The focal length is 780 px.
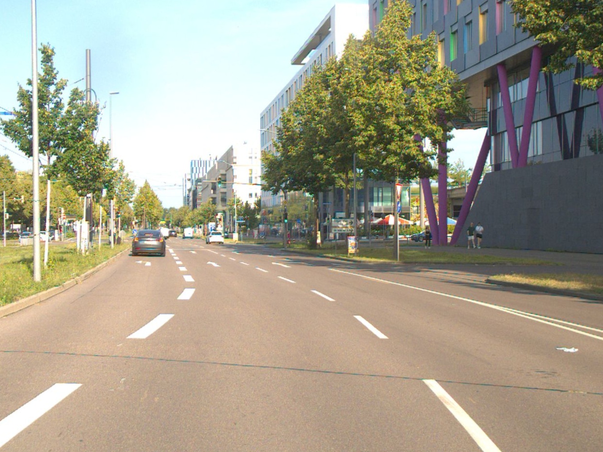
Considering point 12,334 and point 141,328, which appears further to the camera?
point 141,328

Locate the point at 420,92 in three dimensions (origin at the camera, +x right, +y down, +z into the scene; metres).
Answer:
(5.51, -5.89, 36.61)

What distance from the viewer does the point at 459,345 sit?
9873 mm

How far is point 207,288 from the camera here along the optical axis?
1874 cm

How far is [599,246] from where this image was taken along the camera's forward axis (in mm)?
41404

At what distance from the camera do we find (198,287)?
1899 centimetres

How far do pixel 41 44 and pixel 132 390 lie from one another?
18323mm

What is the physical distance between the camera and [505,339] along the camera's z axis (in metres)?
10.7

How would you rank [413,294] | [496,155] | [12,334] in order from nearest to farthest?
[12,334] → [413,294] → [496,155]

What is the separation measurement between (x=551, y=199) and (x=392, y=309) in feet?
112

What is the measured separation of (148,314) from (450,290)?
917 centimetres

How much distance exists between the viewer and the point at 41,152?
22.8m

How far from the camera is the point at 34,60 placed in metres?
18.8

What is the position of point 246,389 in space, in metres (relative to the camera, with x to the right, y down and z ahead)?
(-0.50, 1.41, 7.05)

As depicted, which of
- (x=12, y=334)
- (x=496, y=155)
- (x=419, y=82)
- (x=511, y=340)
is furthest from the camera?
(x=496, y=155)

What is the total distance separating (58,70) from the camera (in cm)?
2296

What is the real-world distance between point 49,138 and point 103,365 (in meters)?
16.4

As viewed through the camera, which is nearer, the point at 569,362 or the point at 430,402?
the point at 430,402

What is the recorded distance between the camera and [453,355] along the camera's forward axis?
9243 millimetres

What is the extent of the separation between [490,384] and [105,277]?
1623 centimetres

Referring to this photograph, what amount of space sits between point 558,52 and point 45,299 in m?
14.5

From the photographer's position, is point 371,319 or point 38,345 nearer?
point 38,345

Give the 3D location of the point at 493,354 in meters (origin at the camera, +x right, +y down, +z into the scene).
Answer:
(2.24, 1.43, 9.35)
